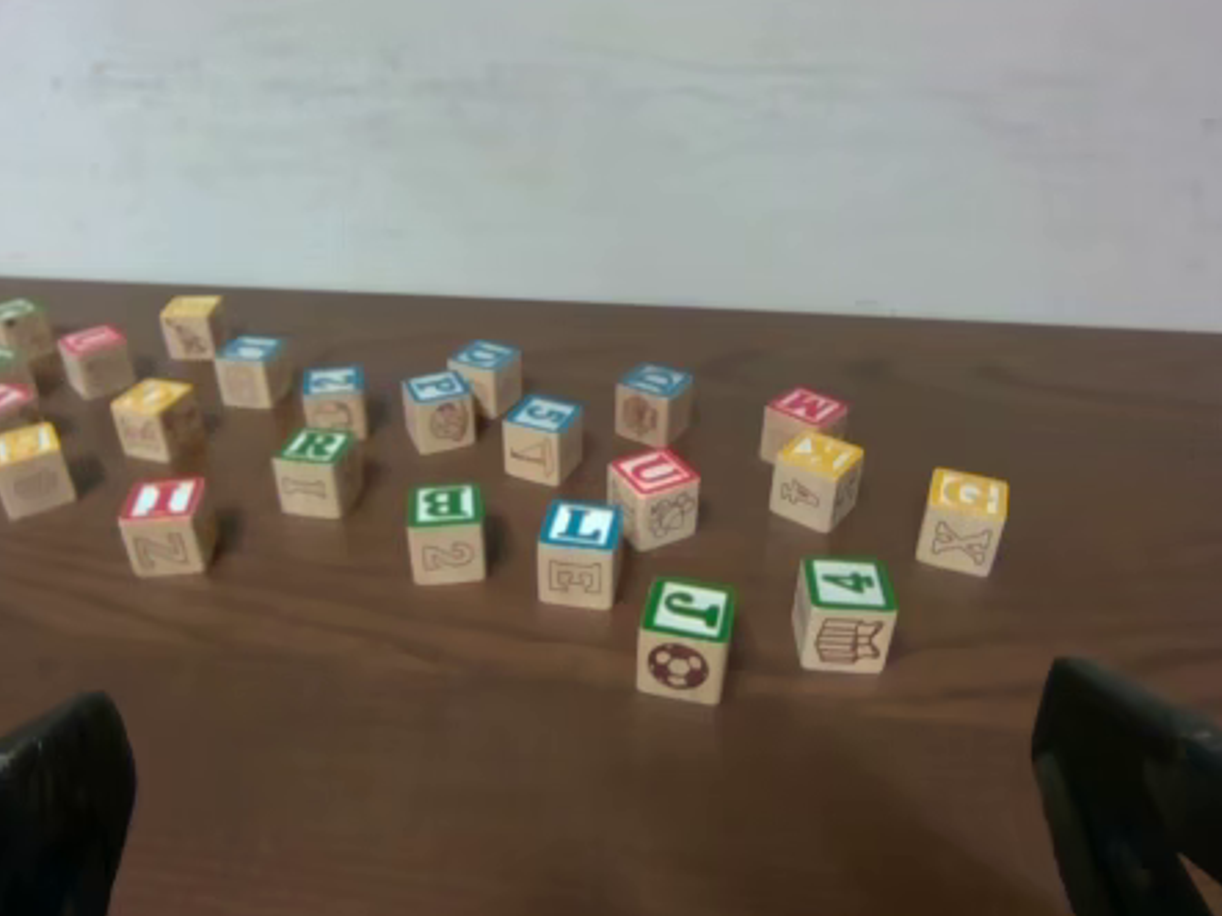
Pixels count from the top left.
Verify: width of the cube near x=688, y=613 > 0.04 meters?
no

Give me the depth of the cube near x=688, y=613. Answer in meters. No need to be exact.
0.31

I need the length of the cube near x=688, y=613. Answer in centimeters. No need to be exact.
4

